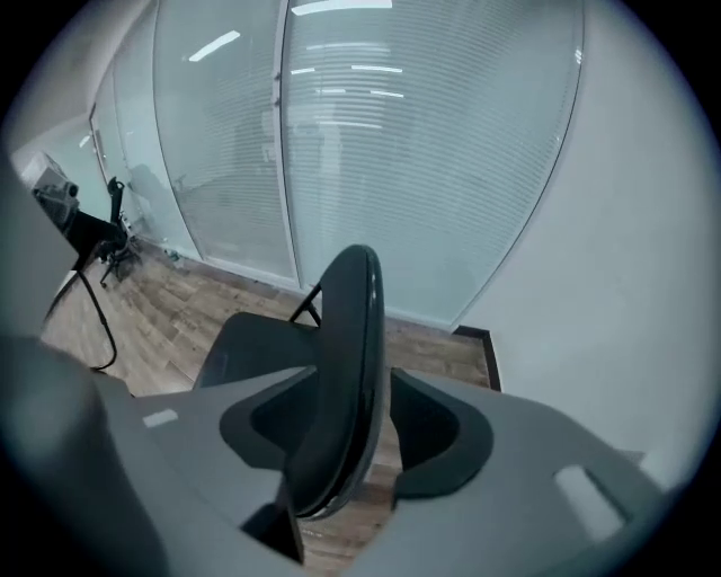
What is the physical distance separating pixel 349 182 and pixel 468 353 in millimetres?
1289

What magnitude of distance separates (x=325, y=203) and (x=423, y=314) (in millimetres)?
925

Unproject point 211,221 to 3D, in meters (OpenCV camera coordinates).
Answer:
(-1.126, -0.472, 0.988)

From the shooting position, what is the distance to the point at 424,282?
3.087 ft

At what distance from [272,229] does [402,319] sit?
1.047 meters

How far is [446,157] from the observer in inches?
20.51

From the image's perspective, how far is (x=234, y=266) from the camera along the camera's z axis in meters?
1.255

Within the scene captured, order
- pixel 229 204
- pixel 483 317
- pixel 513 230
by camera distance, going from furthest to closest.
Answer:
pixel 483 317 > pixel 229 204 > pixel 513 230

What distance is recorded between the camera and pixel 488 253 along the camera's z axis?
2.390ft

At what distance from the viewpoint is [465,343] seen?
1097mm

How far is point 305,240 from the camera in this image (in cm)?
93.8

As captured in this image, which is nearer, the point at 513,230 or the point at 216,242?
the point at 513,230

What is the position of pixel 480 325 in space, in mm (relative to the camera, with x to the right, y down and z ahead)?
(849, 291, 1055)

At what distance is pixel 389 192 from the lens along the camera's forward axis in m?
0.669

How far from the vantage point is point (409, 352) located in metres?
1.024

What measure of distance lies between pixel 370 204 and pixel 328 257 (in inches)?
15.81

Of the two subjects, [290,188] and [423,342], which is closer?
[290,188]

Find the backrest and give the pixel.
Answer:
(349, 328)
